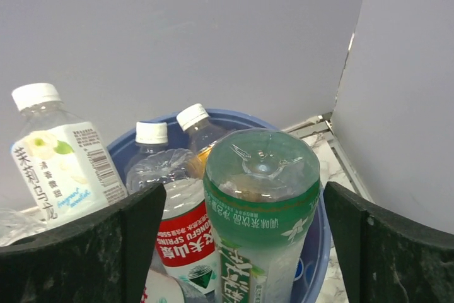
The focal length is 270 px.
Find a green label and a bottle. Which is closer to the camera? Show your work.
Green label: pixel (254, 224), depth ≈ 12.8 cm
Bottle: pixel (61, 156), depth ≈ 20.6 cm
Comparison: 12.8 < 20.6
Closer: green label
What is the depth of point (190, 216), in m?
0.219
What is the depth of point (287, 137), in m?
0.156
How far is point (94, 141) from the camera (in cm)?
22.7
